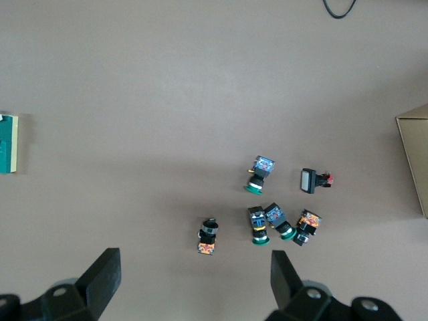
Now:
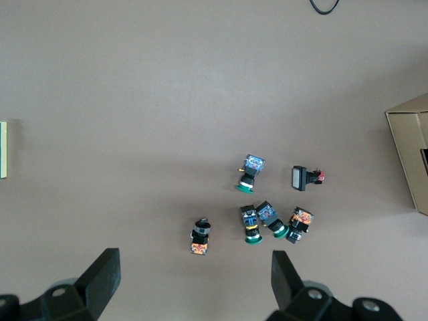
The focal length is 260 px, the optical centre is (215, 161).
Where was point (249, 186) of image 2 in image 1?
[258, 188]
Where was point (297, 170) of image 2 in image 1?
[307, 173]
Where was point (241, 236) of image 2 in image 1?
[248, 237]
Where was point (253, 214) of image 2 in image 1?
[261, 215]
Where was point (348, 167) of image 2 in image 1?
[356, 171]
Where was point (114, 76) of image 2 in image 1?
[127, 74]
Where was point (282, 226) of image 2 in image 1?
[290, 228]
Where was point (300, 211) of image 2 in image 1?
[308, 214]
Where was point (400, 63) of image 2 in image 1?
[413, 69]
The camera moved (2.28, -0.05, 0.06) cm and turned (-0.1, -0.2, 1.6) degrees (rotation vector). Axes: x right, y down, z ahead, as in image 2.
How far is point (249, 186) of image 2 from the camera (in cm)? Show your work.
In image 1: (258, 188)
Lens distortion: small
Corrected for the turn = (258, 188) rotated by (0.1, 0.2, -1.6) degrees = (260, 186)
Disparity in x = 260 - 249 = 11 px
Pixels from centre = 260 - 215 = 45 px
Depth = (focal length × move right - pixels from centre × move ahead) / disparity = (260 × 2.28 - 45 × 0.06) / 11 = (592.8 - 2.7) / 11 = 590.1 / 11 = 53.6 cm
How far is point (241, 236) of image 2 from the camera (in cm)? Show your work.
In image 1: (248, 237)
Lens distortion: small
Corrected for the turn = (248, 237) rotated by (0.1, 0.2, -1.6) degrees = (251, 236)
Disparity in x = 251 - 241 = 10 px
Pixels from centre = 251 - 215 = 36 px
Depth = (focal length × move right - pixels from centre × move ahead) / disparity = (260 × 2.28 - 36 × 0.06) / 10 = (592.8 - 2.16) / 10 = 590.64 / 10 = 59.1 cm
